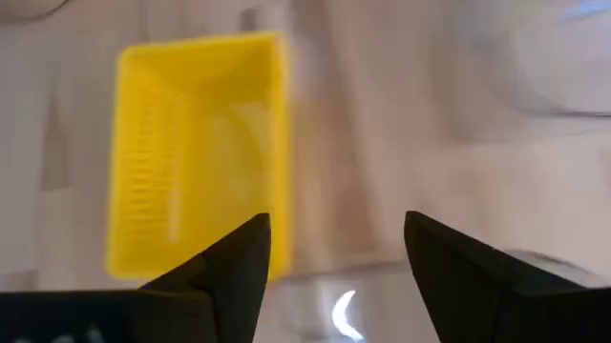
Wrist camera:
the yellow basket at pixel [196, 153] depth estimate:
0.264 m
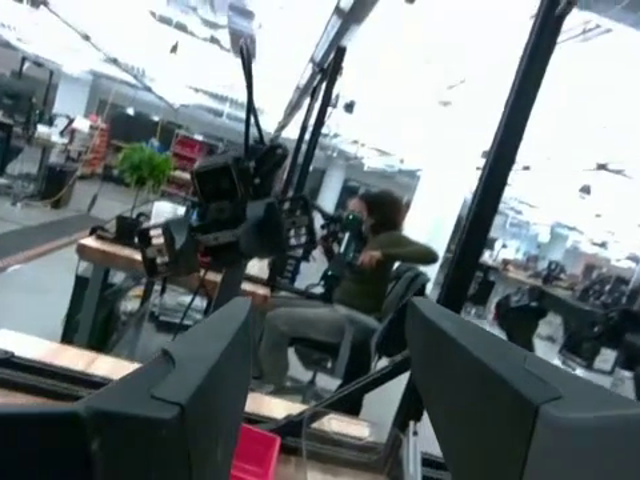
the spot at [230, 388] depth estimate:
0.078 m
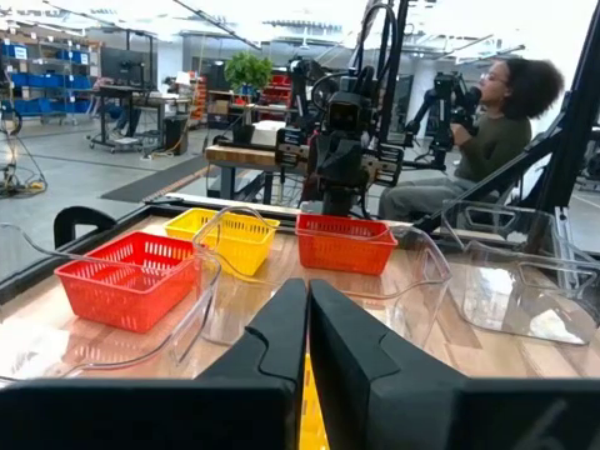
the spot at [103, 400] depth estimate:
0.033 m
